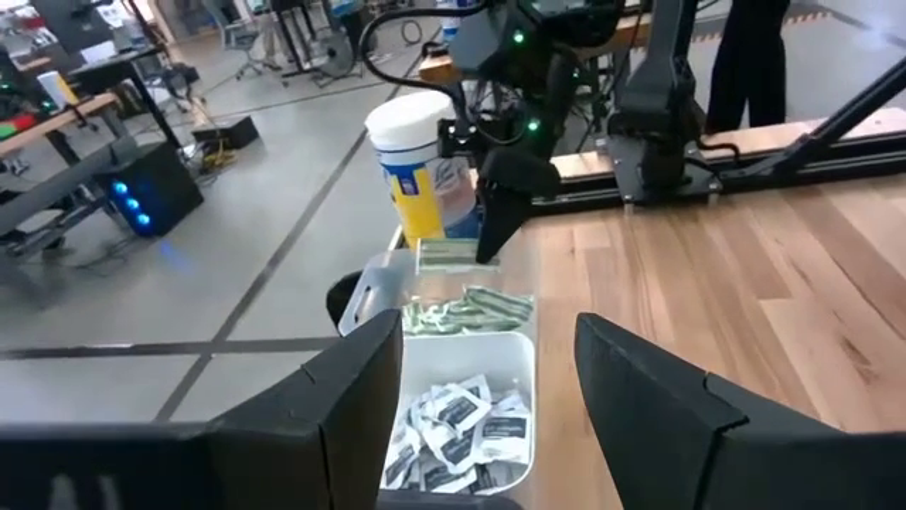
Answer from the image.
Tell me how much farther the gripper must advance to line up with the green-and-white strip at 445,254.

About 0.407 m, forward only.

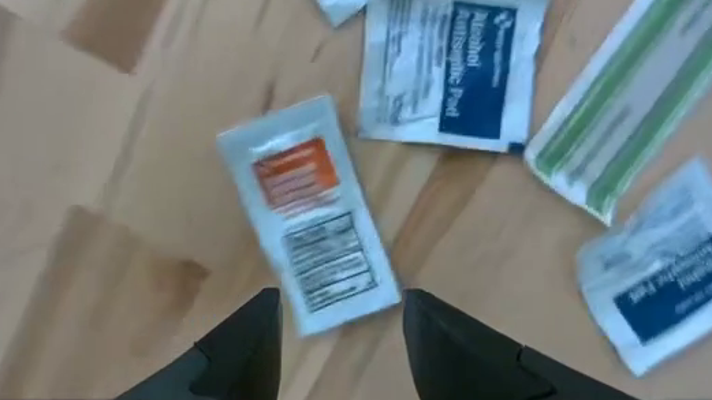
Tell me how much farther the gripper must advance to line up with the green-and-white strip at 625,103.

About 0.045 m, forward only.

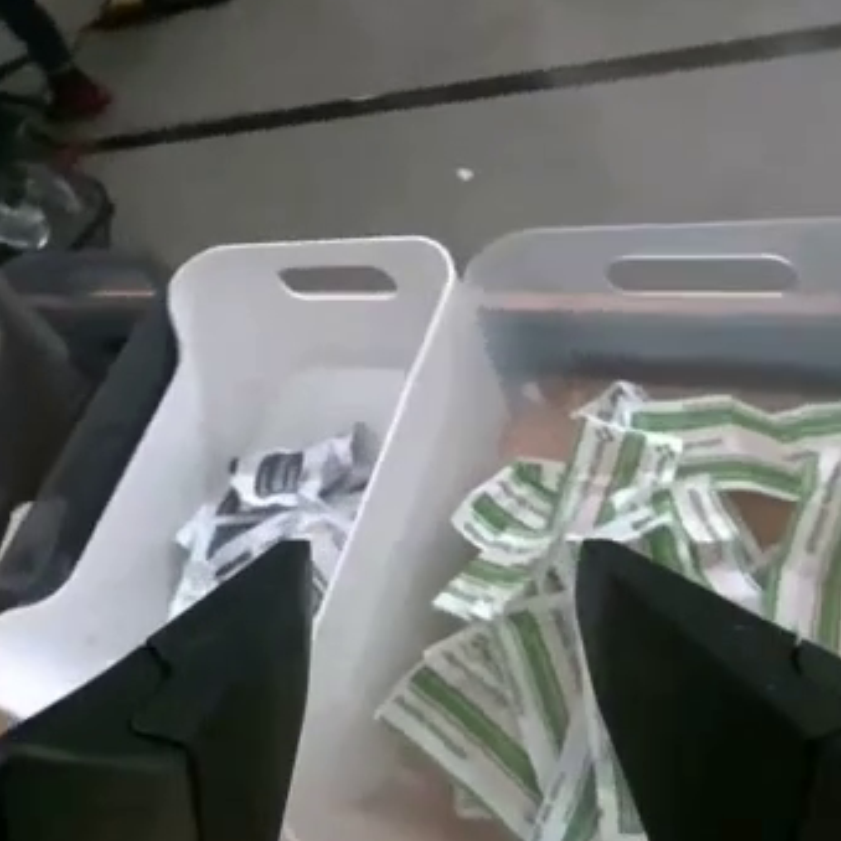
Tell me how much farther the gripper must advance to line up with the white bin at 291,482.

About 0.205 m, forward only.

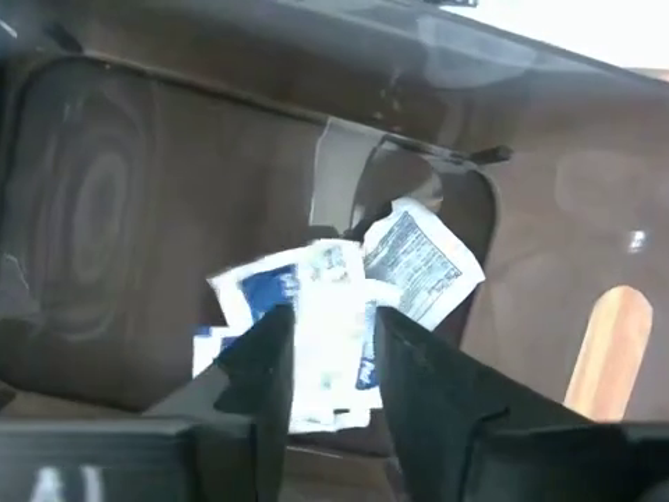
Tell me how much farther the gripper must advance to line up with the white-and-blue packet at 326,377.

About 0.033 m, forward only.

